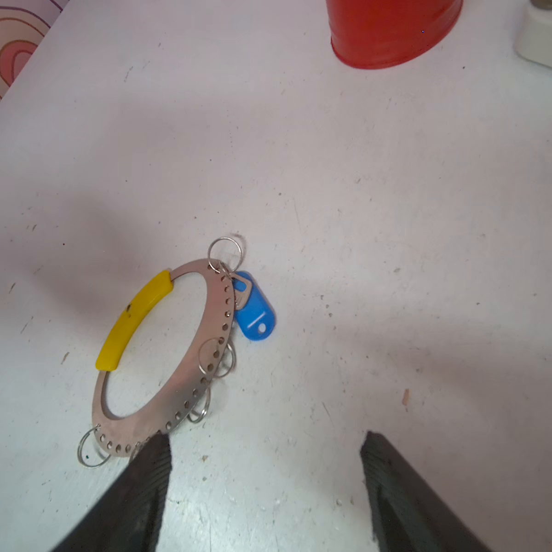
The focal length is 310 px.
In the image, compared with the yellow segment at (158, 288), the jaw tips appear lower.
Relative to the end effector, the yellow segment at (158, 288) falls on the left.
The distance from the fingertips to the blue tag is 9.8 cm.
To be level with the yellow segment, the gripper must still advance 13.8 cm.
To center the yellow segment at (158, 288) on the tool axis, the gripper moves 7.4 cm to the left and 2.4 cm down.
